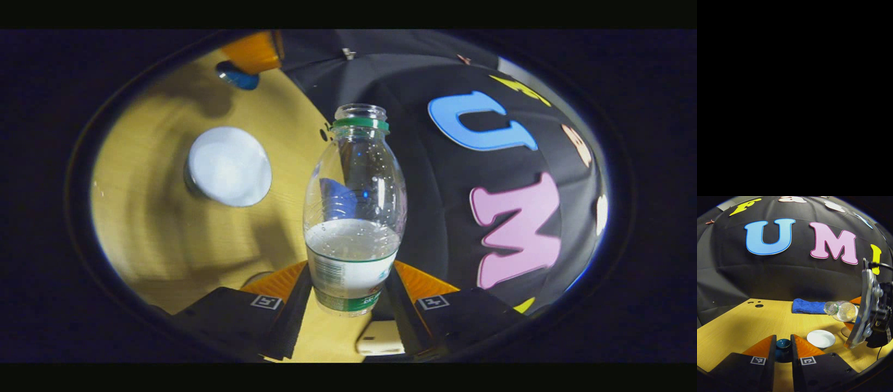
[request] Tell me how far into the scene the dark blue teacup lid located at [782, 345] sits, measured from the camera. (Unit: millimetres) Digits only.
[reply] 108
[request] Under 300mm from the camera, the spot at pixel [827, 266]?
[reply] Nope.
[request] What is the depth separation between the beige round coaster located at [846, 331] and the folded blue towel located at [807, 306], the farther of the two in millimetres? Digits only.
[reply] 241
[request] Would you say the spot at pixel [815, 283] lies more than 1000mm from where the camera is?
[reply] Nope.
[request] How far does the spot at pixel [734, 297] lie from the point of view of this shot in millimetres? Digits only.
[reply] 570
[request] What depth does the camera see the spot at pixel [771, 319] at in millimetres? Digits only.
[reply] 379
